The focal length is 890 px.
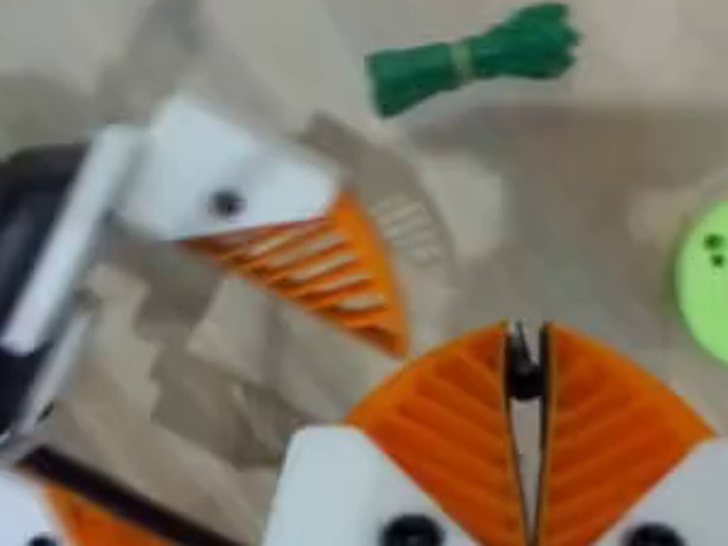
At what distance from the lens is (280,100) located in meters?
0.441

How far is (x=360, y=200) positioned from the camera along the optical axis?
443 millimetres

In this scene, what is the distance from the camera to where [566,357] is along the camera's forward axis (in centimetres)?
17.7

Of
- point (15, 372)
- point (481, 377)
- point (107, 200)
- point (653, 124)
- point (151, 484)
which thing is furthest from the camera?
point (151, 484)

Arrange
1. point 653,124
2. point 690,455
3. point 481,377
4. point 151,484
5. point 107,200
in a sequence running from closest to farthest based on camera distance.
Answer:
1. point 690,455
2. point 481,377
3. point 107,200
4. point 653,124
5. point 151,484

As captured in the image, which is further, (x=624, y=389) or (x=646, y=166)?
(x=646, y=166)

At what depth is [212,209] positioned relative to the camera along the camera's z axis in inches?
10.57

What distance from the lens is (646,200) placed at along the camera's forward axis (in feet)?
1.392

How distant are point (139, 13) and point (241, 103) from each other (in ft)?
0.200

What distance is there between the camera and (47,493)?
29.5 cm

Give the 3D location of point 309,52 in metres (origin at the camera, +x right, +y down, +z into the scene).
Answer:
(-0.024, -0.105, 0.436)

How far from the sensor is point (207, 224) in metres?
0.268

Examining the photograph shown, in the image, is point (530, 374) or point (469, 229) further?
point (469, 229)

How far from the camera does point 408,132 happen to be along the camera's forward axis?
17.13 inches

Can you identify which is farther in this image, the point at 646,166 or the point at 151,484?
the point at 151,484

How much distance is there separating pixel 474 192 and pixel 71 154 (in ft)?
0.711

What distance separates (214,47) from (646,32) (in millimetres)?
205

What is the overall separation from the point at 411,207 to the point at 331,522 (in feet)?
1.002

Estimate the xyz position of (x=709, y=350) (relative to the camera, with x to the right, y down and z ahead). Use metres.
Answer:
(0.176, 0.039, 0.430)

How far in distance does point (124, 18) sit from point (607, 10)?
0.745ft

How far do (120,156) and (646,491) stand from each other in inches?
6.73

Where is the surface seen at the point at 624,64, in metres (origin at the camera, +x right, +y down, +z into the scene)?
(0.125, -0.101, 0.416)

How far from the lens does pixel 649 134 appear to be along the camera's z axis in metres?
0.419
